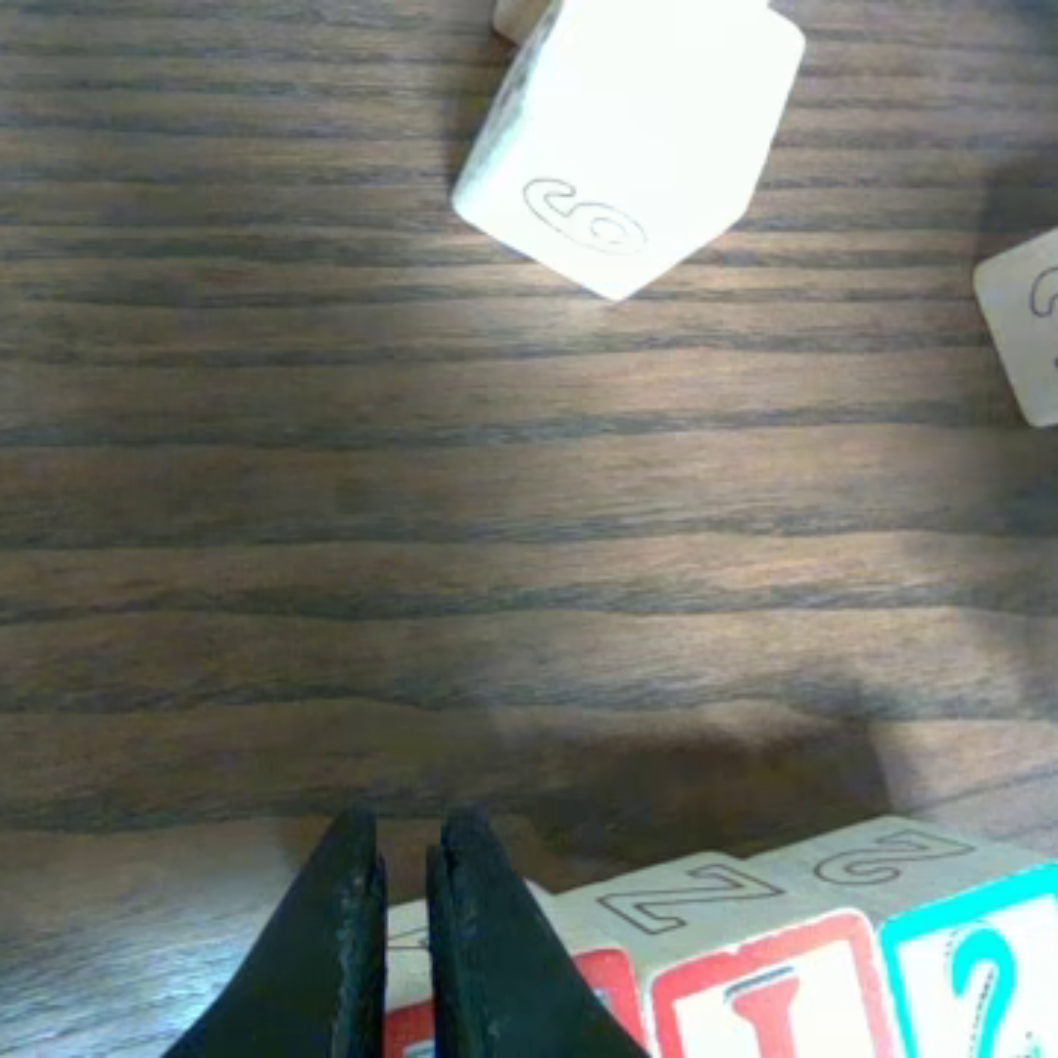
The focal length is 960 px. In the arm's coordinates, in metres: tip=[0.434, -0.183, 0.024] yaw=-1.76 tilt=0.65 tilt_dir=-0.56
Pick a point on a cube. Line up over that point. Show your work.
Cube: at (971, 900)
Going straight down, the gripper lands at: (331, 821)
Gap right in the picture ~ 0.072 m
Gap up in the picture ~ -0.007 m
Picture right, in the arm's axes = (cos(yaw), sin(yaw)) = (cos(-1.76), sin(-1.76)) = (-0.188, -0.982)
Picture up, in the arm's axes = (-sin(yaw), cos(yaw)) = (0.982, -0.188)
Move = gap right * picture right + gap up * picture up = 0.072 * (-0.188, -0.982) + (-0.007) * (0.982, -0.188) = (-0.020, -0.069) m
New position = tip + move = (0.434, -0.183) + (-0.020, -0.069) = (0.414, -0.252) m
Length of the move = sqrt((-0.020)**2 + (-0.069)**2) = 0.072 m
Already lined up (within 0.02 m)? 0.072 >= 0.02, so no
